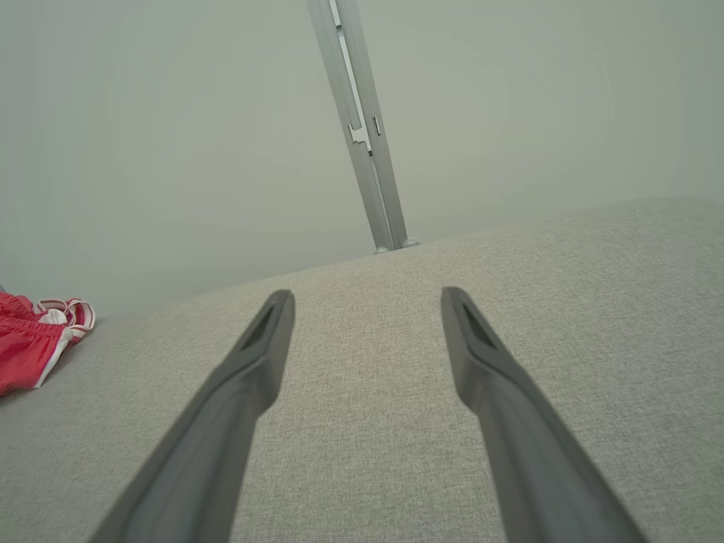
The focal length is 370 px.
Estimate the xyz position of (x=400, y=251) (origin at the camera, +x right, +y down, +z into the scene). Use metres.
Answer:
(0.052, -0.026, 0.497)

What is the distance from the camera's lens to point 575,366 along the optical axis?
0.26m

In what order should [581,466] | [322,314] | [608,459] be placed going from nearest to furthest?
[581,466]
[608,459]
[322,314]

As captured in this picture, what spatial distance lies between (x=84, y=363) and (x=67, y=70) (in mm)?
578

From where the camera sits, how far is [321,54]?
639 millimetres

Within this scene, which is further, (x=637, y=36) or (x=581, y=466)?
(x=637, y=36)

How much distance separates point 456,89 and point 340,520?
2.220 ft

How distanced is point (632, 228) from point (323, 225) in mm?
541

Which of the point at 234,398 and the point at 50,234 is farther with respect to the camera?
the point at 50,234

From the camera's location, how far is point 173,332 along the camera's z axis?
0.44 metres

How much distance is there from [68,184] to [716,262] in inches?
41.49

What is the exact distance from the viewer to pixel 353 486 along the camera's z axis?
22.5 cm

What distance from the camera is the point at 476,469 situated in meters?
0.22

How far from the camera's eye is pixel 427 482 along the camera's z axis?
8.53 inches

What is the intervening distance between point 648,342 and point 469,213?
0.54 m

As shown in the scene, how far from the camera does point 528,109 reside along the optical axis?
67.4 centimetres

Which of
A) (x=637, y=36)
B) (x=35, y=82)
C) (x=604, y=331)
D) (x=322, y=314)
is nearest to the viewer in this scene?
(x=604, y=331)

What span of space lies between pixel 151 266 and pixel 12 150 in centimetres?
36.2

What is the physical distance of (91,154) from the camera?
2.409 feet

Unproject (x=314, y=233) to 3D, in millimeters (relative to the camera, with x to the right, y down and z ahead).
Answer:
(-103, -82, 800)

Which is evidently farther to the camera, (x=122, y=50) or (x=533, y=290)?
(x=122, y=50)

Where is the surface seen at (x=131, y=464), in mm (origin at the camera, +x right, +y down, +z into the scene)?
(-177, 149, 277)

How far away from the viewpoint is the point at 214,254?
0.83 m
